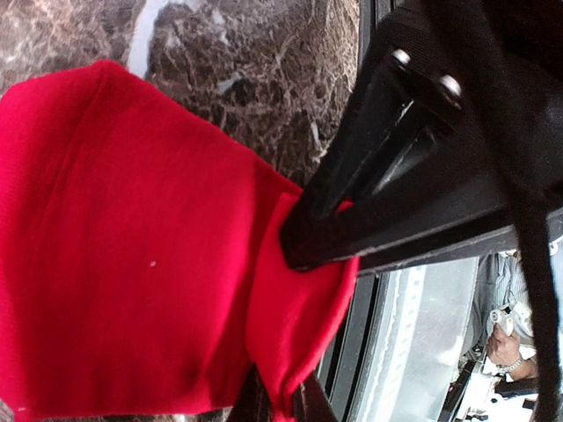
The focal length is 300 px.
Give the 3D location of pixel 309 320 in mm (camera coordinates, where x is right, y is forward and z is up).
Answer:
(9, 75, -28)

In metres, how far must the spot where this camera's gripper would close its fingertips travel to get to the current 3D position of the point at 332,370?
0.060

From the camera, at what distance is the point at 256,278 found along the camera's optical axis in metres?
0.086

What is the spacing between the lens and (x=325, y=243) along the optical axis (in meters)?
0.075

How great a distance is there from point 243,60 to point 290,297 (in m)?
0.073

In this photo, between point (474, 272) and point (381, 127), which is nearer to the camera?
point (381, 127)

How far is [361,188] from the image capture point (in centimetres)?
8.6

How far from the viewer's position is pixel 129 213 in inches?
2.46

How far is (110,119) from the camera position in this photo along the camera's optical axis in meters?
0.058

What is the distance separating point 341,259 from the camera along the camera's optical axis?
75mm

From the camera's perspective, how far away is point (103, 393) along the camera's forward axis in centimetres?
5.6

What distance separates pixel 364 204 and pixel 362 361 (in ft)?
0.430

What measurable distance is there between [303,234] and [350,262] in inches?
0.58

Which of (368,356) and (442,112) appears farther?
(368,356)

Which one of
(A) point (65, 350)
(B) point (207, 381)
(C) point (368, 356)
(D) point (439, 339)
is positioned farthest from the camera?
(D) point (439, 339)

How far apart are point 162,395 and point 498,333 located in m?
0.943

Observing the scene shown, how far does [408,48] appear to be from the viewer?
2.50 inches

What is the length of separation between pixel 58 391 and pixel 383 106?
111mm

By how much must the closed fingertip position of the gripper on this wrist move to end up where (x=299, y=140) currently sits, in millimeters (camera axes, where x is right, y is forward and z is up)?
(7, 17, 78)

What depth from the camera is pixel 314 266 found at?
0.261 feet

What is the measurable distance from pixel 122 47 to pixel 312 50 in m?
0.078

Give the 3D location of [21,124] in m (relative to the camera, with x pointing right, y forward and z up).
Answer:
(-0.050, 0.044, 0.017)

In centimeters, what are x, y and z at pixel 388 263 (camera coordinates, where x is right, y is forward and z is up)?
(3.0, 7.4, -1.3)

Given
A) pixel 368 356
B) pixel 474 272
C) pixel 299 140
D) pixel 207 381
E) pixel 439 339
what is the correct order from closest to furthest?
pixel 207 381, pixel 299 140, pixel 368 356, pixel 439 339, pixel 474 272

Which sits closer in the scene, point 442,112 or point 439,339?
point 442,112

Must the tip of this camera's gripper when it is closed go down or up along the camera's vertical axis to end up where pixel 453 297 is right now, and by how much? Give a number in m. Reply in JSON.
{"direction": "down", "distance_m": 0.054}

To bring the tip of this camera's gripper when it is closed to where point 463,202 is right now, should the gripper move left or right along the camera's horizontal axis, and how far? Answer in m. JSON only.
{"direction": "right", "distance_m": 0.032}
